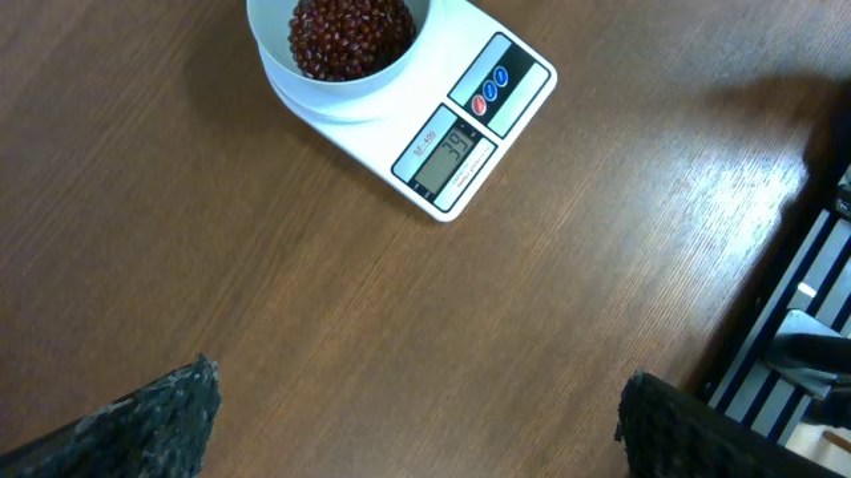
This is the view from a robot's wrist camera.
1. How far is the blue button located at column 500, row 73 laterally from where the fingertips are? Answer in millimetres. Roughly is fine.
right: 58
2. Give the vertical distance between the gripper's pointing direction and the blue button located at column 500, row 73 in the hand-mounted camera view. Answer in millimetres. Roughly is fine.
up: 41
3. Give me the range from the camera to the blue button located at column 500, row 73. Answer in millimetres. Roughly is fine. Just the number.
338
